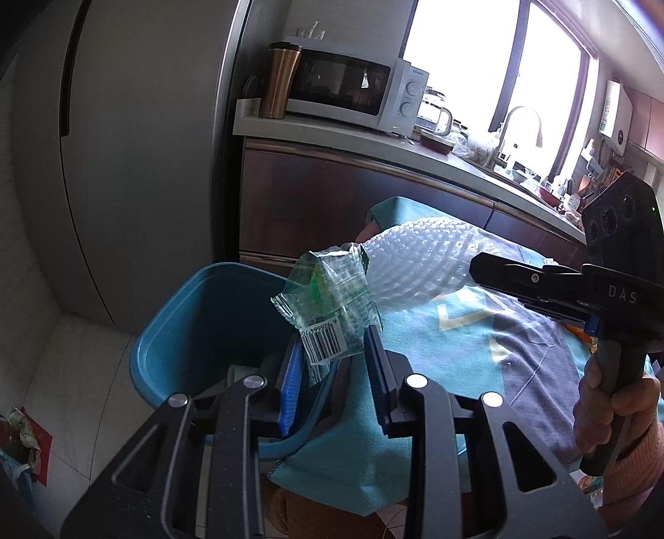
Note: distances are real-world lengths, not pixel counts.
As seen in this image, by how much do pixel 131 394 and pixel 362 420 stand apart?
942mm

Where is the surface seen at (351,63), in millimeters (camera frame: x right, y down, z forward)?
(50, -576, 543)

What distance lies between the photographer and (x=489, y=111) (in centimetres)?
102.2

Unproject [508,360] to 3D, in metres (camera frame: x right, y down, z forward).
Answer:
(0.176, 0.092, 0.202)

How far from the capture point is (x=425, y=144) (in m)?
0.768

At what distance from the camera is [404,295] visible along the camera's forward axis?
15.1cm

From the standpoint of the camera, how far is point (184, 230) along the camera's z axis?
528 millimetres

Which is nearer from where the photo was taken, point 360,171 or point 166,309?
point 166,309

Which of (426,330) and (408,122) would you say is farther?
(408,122)

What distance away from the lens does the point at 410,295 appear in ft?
0.494

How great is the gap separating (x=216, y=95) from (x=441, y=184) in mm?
567

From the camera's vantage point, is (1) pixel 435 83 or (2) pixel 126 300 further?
(1) pixel 435 83

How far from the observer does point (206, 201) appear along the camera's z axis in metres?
0.494

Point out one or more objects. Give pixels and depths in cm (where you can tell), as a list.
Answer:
- blue bin [199,332]: 29.1 cm
- crumpled clear-and-green wrapper [328,302]

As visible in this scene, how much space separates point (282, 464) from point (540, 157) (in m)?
1.986

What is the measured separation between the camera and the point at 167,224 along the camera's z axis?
1.676ft

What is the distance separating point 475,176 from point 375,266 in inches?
24.30

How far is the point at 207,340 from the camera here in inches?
12.27
